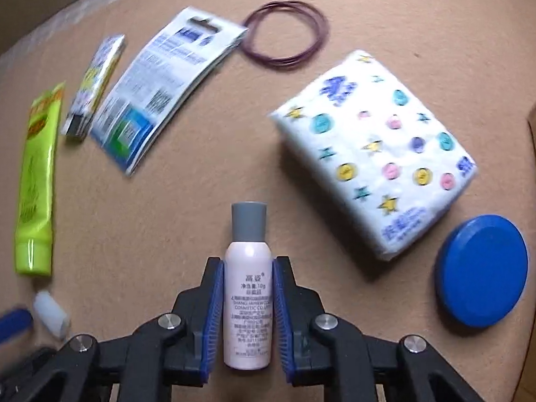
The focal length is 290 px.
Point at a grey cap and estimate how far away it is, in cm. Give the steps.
Pixel: (249, 216)
Edges: (249, 201), (249, 241)
Size in the image = 241 − 201 = 40 px
True size ≈ 1.7 cm
Depth = focal length × true size ÷ size in the image = 290 × 1.7 ÷ 40 = 12.3 cm
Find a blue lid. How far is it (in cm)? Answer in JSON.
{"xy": [480, 269], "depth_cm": 9.1}
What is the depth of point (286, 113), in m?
0.114
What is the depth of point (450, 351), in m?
0.098
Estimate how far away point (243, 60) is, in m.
0.156
